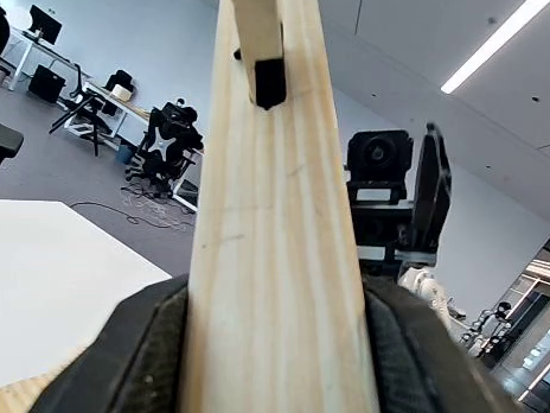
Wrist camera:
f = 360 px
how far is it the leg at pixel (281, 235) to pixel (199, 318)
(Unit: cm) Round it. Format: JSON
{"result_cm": 3}
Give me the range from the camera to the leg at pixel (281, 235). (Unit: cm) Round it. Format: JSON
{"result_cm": 9}
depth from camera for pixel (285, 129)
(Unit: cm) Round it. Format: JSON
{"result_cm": 10}
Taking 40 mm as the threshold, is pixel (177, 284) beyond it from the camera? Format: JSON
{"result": true}
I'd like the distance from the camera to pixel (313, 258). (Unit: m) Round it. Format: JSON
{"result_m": 0.08}
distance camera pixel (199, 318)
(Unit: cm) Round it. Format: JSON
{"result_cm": 8}
